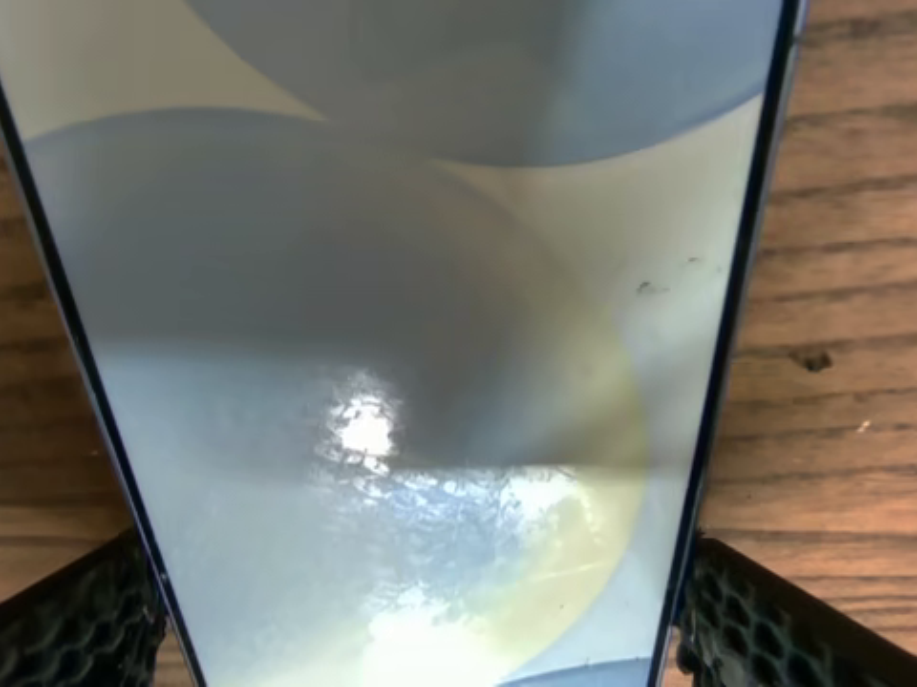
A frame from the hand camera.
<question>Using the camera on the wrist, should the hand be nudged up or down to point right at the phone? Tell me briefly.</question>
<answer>Up, in its own frame.</answer>
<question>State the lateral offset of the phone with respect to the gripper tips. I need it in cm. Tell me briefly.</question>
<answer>About 0.2 centimeters to the left.</answer>
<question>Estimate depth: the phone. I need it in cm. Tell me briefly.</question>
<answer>Maybe 6.7 centimeters.</answer>
